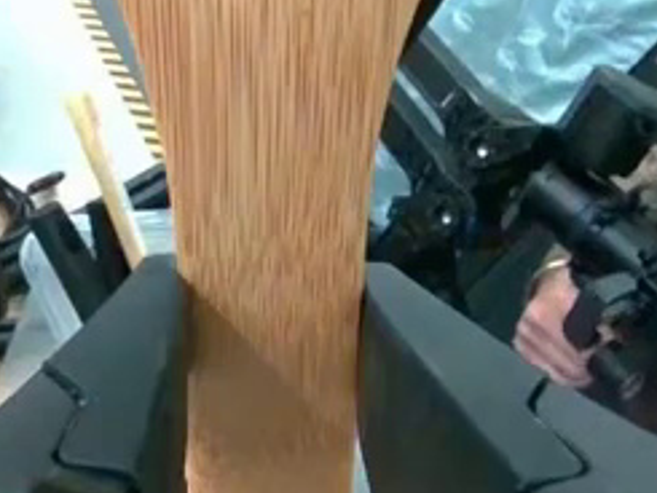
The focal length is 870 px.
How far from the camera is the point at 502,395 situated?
0.08m

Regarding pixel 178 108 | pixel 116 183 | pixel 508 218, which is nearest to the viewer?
pixel 178 108

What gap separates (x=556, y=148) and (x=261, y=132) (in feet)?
2.20

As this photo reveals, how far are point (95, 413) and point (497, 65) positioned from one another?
2.48 metres

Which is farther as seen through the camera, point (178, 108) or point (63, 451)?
point (178, 108)

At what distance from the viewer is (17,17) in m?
2.10

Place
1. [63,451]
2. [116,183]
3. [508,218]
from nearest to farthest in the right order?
[63,451] < [116,183] < [508,218]

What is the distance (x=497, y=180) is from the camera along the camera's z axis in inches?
29.72

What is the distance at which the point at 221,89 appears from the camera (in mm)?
84

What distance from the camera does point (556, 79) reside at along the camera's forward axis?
235.8 centimetres

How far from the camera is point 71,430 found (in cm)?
6.5

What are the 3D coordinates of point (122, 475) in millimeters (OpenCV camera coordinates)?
(-15, 16, 61)

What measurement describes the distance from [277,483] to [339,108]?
49 mm

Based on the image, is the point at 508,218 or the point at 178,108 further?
the point at 508,218

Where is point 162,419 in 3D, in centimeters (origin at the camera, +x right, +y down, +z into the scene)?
(-1.4, 1.5, 7.4)

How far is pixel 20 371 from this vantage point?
0.51 meters

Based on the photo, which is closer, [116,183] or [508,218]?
[116,183]

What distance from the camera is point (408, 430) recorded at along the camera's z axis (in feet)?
0.28

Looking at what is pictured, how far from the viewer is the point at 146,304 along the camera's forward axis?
0.297 feet

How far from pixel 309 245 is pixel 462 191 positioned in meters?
0.68

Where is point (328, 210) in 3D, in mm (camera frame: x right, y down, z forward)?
(0, -4, 92)

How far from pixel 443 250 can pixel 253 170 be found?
72.1cm
